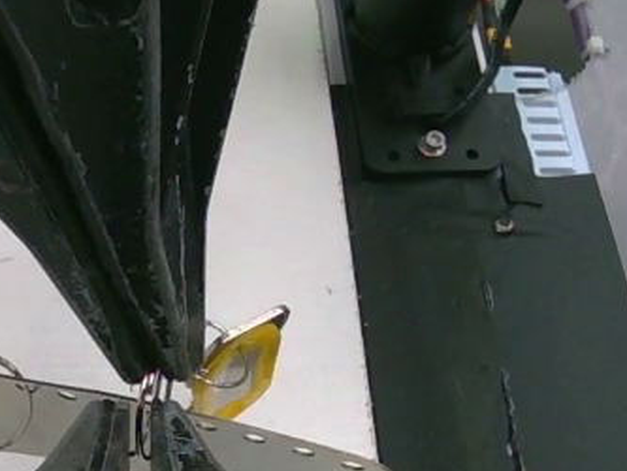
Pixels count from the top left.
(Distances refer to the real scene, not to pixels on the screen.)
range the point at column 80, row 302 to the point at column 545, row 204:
35.6 centimetres
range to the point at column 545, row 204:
44.5 centimetres
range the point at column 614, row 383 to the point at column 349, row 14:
23.8 centimetres
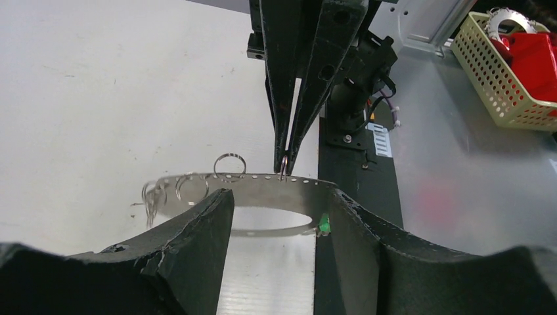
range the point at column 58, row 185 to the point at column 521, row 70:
84.4 centimetres
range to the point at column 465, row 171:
49.4 centimetres
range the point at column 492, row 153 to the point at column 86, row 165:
67.3 centimetres
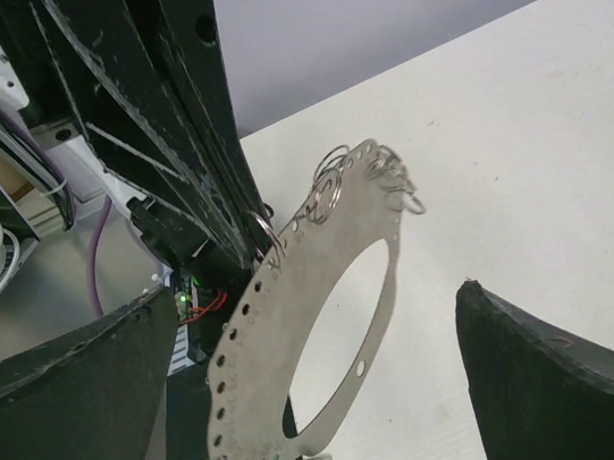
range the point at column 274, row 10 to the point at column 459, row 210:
39.6 centimetres
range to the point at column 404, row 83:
68.5 centimetres
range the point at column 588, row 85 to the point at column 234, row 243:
53.9 centimetres
